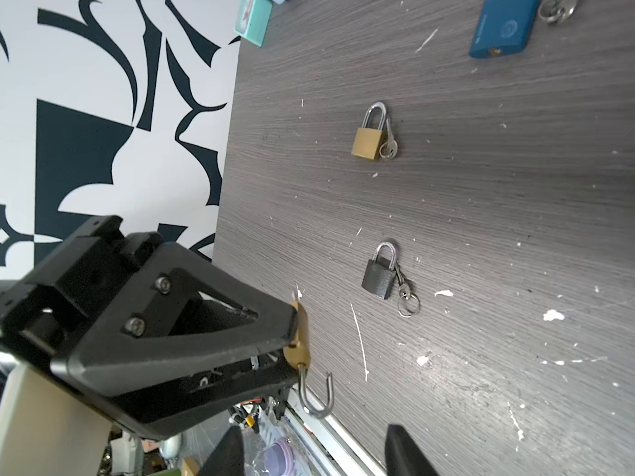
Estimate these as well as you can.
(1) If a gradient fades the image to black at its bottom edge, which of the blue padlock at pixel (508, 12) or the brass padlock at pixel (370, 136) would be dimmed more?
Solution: The brass padlock
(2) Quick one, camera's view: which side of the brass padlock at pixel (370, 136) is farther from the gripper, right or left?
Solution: Right
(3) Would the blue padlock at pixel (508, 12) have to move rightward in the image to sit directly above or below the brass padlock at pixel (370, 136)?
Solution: No
